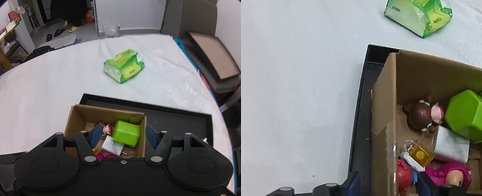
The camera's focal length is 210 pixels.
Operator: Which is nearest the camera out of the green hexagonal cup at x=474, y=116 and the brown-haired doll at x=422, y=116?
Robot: The green hexagonal cup
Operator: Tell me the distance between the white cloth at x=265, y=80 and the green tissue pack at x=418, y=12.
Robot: ~26.9 cm
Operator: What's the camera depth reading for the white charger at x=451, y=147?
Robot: ~21.8 cm
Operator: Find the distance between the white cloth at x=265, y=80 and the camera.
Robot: ~28.6 cm
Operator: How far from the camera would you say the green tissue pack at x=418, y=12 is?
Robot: ~33.2 cm
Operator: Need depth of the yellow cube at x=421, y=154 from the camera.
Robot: ~21.2 cm
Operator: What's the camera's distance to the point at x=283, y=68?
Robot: ~29.8 cm
